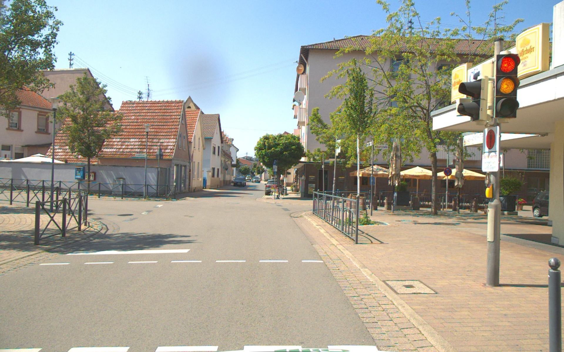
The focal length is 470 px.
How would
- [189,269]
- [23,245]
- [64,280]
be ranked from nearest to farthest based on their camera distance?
[64,280], [189,269], [23,245]

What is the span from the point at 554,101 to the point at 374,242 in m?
4.49

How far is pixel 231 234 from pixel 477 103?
314 inches

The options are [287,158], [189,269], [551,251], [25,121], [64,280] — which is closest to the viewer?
[64,280]

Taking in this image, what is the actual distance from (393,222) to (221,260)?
809 centimetres

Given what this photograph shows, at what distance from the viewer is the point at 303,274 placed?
7.22 metres

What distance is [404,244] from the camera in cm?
1034

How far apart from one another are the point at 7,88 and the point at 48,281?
29.3 feet

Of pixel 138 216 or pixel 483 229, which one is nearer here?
pixel 483 229

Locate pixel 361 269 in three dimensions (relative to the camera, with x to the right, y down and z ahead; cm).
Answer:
(120, 147, 762)

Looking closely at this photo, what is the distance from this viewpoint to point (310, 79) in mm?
40558

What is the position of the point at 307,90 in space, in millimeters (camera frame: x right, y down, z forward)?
(1850, -6860, 41317)

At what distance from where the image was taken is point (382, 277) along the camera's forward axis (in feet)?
23.3

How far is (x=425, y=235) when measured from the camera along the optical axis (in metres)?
12.0

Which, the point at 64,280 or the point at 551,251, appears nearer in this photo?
the point at 64,280

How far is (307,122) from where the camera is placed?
4052cm

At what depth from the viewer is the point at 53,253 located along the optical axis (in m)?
9.67

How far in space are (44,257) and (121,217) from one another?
10378mm

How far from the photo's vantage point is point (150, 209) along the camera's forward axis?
22176 mm

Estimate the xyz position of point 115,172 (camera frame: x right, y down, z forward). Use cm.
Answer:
(-1221, -8, 3383)

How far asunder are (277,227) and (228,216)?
4.77 meters

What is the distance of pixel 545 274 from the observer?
708 centimetres

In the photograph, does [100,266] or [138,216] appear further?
[138,216]
